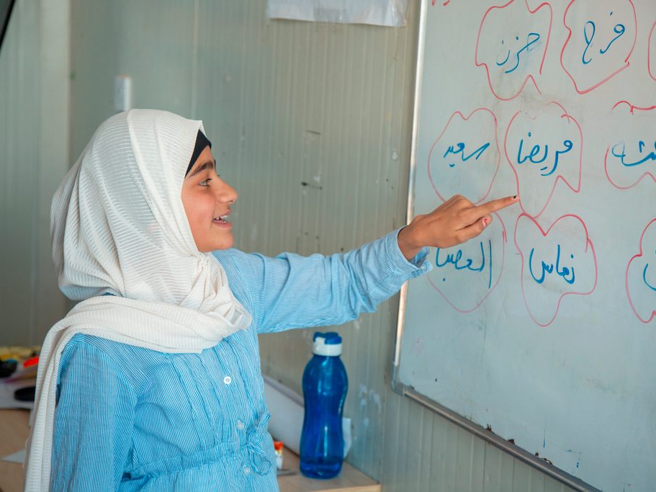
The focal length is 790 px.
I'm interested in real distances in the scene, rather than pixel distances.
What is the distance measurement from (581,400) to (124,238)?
77 centimetres

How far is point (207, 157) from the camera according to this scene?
1.38m

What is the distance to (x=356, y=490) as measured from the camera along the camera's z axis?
1.74m

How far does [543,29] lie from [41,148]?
2777 mm

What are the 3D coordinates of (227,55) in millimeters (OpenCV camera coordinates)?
(-300, -573, 2365)

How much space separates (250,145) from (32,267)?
177 cm

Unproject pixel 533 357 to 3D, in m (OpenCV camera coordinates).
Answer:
(0.34, 0.19, 1.32)

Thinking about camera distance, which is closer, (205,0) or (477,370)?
(477,370)

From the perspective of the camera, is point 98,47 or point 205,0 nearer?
point 205,0

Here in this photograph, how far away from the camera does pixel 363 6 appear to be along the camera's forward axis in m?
1.76

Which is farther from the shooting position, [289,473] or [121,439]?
[289,473]

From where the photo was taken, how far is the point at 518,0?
52.5 inches

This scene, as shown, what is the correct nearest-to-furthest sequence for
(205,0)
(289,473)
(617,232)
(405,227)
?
(617,232)
(405,227)
(289,473)
(205,0)

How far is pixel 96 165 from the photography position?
4.29 ft

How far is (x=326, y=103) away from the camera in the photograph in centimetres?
193

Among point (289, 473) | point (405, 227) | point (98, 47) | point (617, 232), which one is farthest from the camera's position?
point (98, 47)

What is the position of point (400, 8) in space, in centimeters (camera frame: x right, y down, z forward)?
(15, -50, 166)

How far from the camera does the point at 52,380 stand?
47.3 inches

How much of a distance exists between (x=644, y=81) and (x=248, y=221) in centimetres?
139

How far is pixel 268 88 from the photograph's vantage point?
2176 mm

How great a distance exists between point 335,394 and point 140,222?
2.36 ft

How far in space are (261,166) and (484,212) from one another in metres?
1.08

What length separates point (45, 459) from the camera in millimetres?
1197
